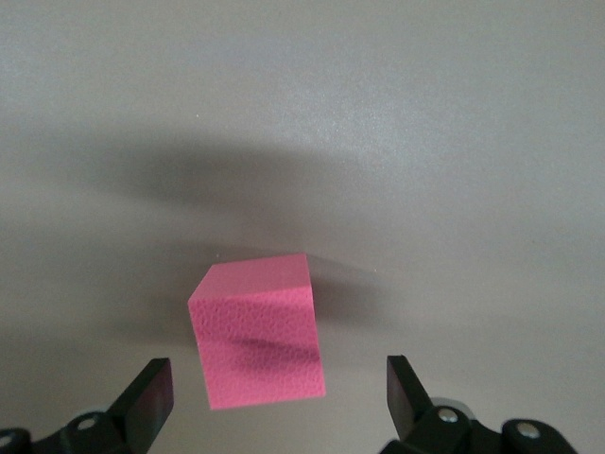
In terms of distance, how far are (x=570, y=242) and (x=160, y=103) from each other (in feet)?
0.864

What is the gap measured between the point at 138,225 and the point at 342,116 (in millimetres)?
138

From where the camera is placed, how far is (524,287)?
0.235 meters

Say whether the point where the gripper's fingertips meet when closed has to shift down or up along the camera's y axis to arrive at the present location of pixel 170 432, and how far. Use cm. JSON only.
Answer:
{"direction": "down", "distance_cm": 8.3}

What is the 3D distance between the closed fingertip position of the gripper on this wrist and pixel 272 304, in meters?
0.026

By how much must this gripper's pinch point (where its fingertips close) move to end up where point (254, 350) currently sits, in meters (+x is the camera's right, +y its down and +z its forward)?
(-0.014, 0.000, 0.015)

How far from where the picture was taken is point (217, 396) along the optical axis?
0.183 meters

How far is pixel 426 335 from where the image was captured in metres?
0.241

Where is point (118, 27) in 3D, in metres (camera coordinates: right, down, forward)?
(-0.101, -0.109, 0.197)

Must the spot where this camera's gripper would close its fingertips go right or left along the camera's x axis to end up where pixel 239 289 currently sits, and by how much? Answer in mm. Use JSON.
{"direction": "left", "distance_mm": 21}

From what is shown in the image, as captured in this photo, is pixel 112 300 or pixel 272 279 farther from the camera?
pixel 112 300

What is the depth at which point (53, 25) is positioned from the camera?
7.70 inches

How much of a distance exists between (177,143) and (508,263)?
217 mm

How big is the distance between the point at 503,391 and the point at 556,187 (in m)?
0.142

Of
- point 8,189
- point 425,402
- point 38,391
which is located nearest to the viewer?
point 425,402

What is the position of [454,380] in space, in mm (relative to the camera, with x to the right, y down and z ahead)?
(103, 104, 249)

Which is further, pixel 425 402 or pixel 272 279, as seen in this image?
pixel 272 279

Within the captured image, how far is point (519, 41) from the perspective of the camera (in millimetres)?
202

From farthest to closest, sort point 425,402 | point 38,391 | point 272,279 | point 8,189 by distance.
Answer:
point 38,391, point 8,189, point 272,279, point 425,402

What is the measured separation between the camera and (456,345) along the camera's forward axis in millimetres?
244

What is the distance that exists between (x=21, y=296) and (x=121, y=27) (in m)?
0.174

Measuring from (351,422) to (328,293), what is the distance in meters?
0.098

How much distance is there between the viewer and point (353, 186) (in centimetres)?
21.9

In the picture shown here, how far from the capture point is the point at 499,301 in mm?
237

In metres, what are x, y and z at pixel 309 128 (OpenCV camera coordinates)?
(0.003, -0.058, 0.211)

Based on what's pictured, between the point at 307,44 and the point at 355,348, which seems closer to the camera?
the point at 307,44

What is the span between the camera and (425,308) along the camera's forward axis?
23.7 centimetres
